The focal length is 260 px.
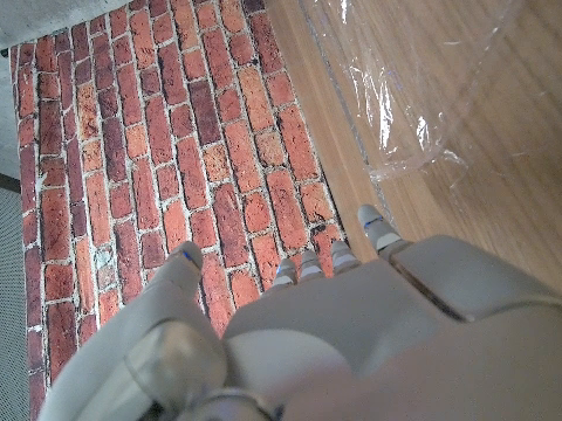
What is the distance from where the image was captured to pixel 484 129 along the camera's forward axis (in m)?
0.149

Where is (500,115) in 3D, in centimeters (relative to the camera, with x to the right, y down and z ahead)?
(11.0, -4.4, 13.7)

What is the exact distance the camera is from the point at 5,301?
3.716 feet

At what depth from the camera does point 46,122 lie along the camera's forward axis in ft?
2.471

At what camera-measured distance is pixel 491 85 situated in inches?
5.40

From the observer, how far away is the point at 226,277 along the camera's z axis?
0.585 m

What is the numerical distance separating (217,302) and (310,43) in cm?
49.8

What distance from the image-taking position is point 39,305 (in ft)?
2.005

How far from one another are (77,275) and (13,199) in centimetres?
109.9

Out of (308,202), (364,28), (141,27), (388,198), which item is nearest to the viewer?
(364,28)

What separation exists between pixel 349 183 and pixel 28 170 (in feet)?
2.858

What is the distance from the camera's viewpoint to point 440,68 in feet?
0.549

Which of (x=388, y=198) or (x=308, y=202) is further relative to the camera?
(x=308, y=202)

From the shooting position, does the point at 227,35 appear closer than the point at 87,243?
No

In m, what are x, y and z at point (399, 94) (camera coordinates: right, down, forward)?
(0.096, -0.087, 0.219)

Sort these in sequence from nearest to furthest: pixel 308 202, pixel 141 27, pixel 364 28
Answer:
pixel 364 28 < pixel 308 202 < pixel 141 27

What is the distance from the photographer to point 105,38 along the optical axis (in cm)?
80.1

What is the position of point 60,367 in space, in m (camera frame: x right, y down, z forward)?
(-0.522, 0.342, 0.584)

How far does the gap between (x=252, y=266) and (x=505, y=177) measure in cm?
49.5

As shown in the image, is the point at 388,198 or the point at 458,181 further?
the point at 388,198

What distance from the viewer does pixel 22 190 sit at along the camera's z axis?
69.2 cm

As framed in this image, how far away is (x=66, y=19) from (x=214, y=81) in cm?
60.2

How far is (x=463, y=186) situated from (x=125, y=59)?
925 millimetres
